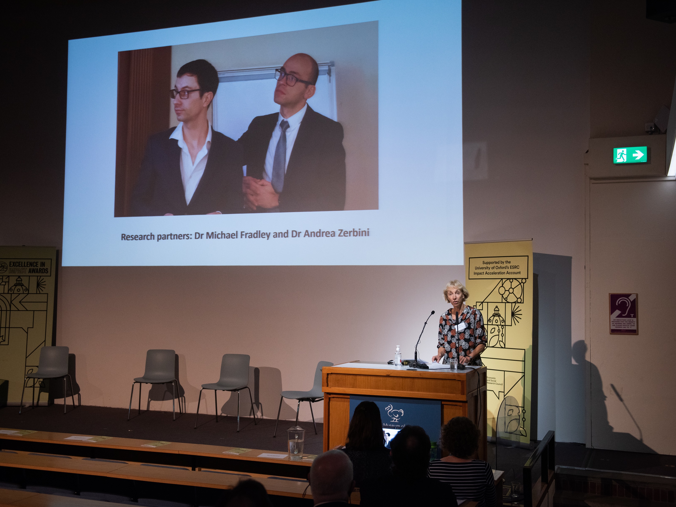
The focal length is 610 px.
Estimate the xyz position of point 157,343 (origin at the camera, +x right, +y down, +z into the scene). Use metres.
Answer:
(-2.07, 1.03, 7.00)

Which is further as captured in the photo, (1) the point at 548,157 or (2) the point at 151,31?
(2) the point at 151,31

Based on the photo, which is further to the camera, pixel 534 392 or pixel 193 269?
pixel 193 269

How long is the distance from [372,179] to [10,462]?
157 inches

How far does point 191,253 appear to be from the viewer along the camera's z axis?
6.76 meters

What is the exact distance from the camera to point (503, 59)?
19.4 feet

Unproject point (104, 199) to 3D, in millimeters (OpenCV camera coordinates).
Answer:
(-2711, -621, 7080)

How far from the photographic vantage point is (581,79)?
18.6 ft

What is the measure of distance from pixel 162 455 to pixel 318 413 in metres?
2.62

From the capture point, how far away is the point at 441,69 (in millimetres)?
5931

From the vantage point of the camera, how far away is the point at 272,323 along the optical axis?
661 centimetres

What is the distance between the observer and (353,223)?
6.18 m

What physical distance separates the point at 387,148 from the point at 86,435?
12.2 ft

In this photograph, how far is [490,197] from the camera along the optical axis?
5956mm

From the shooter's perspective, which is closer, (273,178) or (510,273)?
(510,273)

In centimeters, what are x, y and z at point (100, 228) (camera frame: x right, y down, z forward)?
(-277, -29, 712)

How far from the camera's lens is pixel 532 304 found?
5481 mm

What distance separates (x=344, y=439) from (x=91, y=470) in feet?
4.88

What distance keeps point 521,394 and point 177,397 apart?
12.4 feet

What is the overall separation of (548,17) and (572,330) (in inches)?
117

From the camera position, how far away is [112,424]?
630 cm
